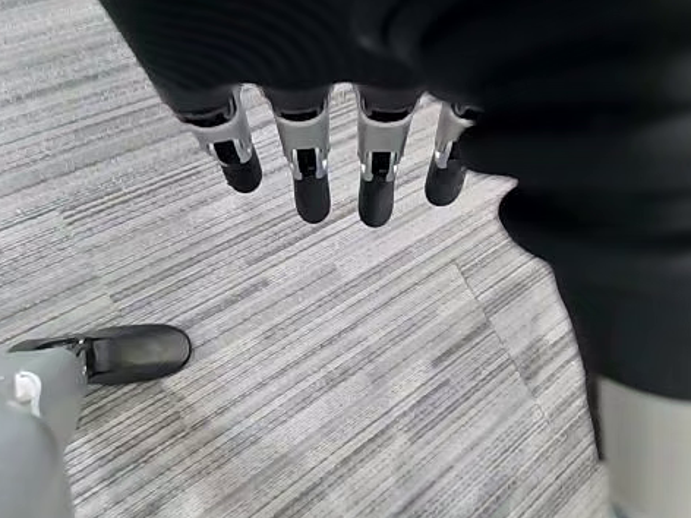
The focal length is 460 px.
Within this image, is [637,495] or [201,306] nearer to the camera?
[637,495]

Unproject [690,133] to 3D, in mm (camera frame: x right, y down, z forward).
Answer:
(34, -12, 45)

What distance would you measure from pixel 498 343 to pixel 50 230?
0.59 meters

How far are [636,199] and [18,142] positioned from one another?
614mm

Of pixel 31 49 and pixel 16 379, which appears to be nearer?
pixel 16 379

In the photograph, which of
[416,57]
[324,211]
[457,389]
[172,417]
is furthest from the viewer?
[457,389]

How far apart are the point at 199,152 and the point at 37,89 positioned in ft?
0.59

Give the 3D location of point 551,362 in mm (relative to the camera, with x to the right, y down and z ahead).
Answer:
(317, 159, 696)

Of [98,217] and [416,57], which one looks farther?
[98,217]

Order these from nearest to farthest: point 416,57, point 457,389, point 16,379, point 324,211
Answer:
point 416,57
point 324,211
point 16,379
point 457,389

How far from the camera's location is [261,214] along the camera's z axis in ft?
1.92

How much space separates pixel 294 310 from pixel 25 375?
332 mm

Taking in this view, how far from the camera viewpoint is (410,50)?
0.06 metres

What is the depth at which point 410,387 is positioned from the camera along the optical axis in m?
0.61

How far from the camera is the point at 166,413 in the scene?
0.51 metres

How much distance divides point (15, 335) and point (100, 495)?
0.616 feet

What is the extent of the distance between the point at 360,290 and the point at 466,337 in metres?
0.17

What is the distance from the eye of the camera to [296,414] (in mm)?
557

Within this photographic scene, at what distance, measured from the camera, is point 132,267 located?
52.6cm

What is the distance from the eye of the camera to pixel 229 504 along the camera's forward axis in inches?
20.33

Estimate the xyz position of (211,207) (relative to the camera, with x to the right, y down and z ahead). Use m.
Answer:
(-0.163, -0.064, 0.566)

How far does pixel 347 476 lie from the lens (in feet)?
1.85

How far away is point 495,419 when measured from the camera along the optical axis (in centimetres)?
64.7
